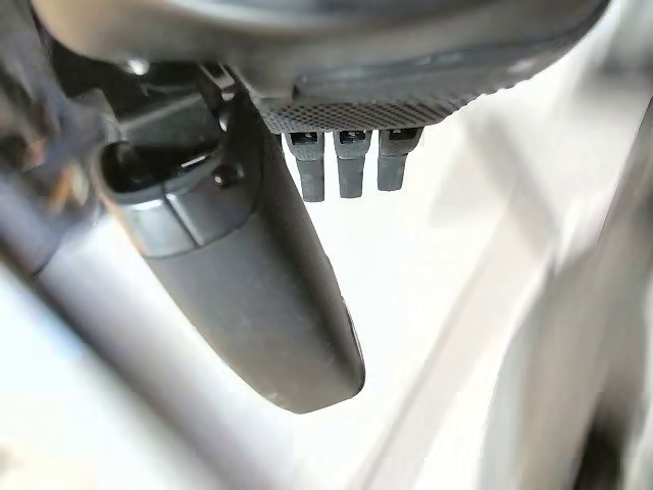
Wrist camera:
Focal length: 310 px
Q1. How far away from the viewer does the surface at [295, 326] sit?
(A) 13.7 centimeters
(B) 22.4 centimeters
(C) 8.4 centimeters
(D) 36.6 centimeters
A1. C

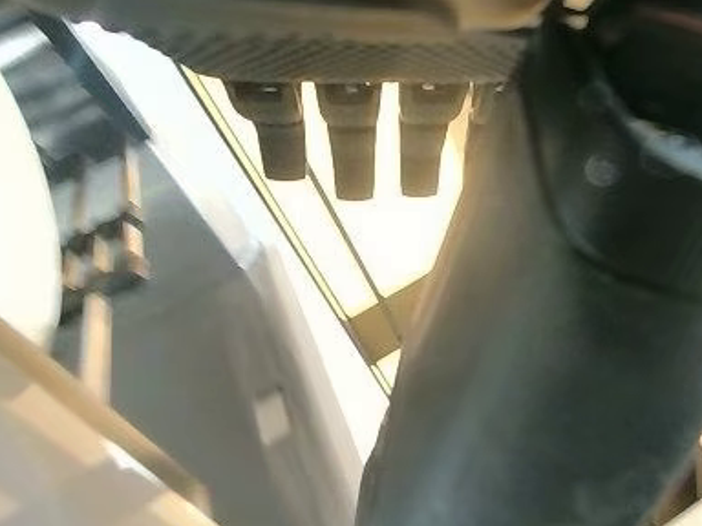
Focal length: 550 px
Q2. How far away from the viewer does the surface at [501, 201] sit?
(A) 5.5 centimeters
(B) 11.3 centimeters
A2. A

